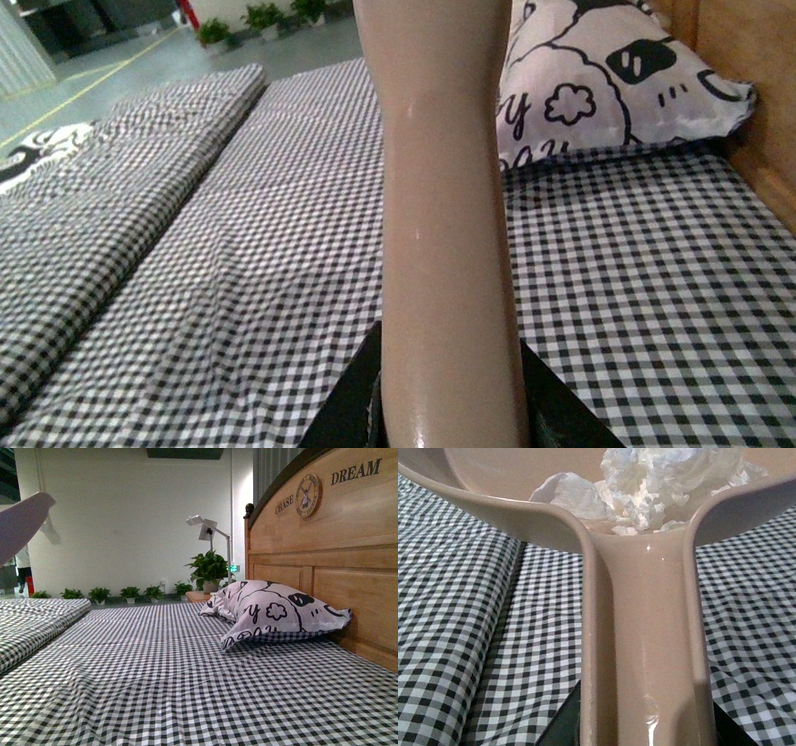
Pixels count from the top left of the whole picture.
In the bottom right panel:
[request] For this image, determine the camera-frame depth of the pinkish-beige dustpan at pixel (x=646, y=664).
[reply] 9 cm.
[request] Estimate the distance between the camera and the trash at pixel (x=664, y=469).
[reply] 13 cm.
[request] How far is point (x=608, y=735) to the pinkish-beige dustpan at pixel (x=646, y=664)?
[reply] 2 cm.
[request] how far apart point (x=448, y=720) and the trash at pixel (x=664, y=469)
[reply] 34 cm.
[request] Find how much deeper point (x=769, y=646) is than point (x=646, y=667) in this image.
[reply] 39 cm.
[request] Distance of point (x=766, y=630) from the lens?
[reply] 51 cm.
